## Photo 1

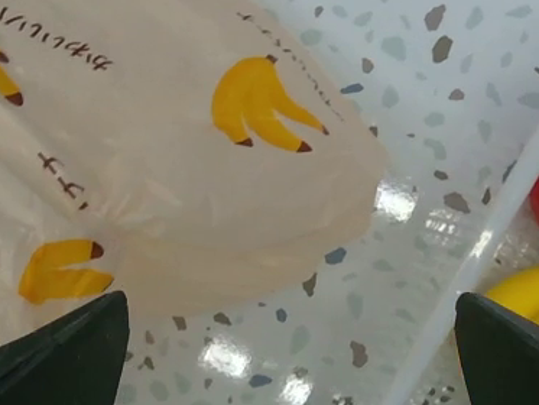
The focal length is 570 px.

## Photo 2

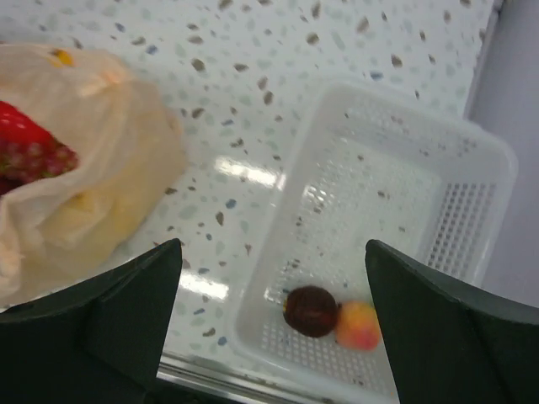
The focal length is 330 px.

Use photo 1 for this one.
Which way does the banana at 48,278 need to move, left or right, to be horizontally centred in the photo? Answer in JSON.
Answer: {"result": "right"}
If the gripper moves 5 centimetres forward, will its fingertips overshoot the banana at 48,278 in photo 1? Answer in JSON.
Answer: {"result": true}
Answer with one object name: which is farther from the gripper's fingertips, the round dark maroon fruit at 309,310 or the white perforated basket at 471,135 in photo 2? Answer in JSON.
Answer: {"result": "white perforated basket"}
